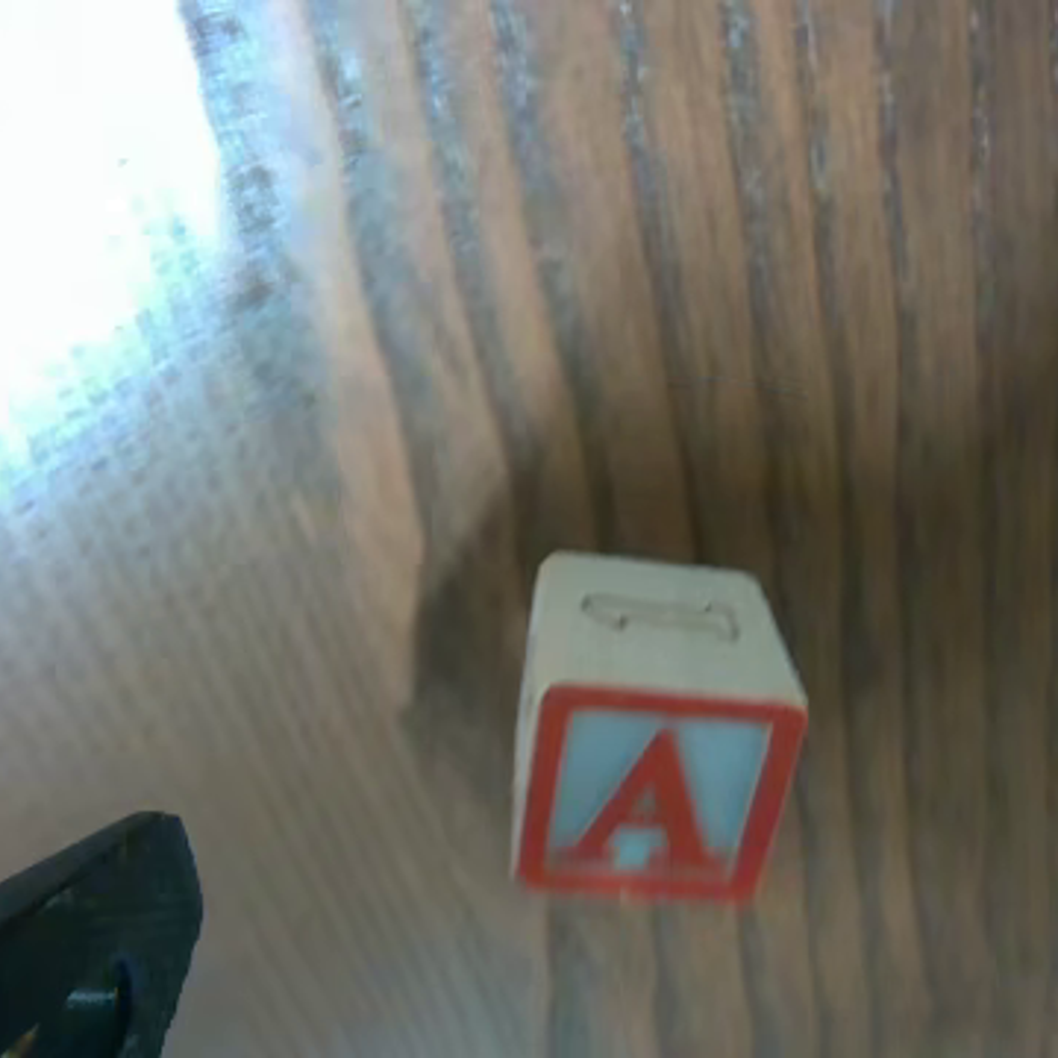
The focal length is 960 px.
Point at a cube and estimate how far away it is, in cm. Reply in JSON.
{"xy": [662, 721], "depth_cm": 10.5}
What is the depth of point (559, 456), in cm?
12.2
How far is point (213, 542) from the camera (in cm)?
12.3
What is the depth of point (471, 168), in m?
0.11
